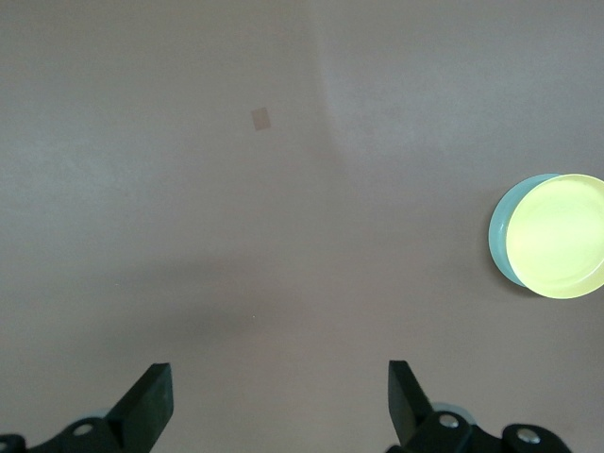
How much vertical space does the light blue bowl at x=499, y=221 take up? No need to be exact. Roughly 0.03 m.
